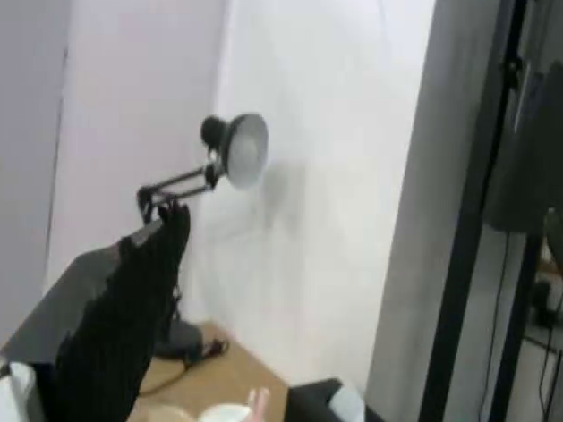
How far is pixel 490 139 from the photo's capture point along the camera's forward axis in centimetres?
79.3

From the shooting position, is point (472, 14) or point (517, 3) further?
point (472, 14)

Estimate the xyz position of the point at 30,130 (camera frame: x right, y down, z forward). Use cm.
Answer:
(-66.6, -16.3, 125.4)

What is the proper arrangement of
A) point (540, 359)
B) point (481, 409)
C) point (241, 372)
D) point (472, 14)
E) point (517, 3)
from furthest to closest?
point (540, 359), point (481, 409), point (241, 372), point (472, 14), point (517, 3)

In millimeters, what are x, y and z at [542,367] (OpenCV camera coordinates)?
(1071, 484, 1645)

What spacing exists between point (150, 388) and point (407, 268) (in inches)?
22.14

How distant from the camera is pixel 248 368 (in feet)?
3.519

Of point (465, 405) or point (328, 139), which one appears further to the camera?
point (465, 405)

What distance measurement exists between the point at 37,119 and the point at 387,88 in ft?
3.120

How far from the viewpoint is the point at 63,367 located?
0.244 feet

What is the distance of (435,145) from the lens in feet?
2.925

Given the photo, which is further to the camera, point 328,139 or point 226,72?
point 226,72

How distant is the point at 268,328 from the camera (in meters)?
1.115

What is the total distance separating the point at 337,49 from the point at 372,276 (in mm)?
395

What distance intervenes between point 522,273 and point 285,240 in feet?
2.524

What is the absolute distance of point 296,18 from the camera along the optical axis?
1.088m

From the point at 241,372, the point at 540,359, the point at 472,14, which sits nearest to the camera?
the point at 472,14

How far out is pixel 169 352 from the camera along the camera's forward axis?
102.5 cm

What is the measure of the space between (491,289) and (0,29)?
1.368 meters

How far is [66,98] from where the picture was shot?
4.177ft

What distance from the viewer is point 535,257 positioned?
1.259 meters

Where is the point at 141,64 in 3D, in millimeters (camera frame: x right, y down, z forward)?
(-391, -312, 1294)

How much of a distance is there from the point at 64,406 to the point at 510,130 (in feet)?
2.426
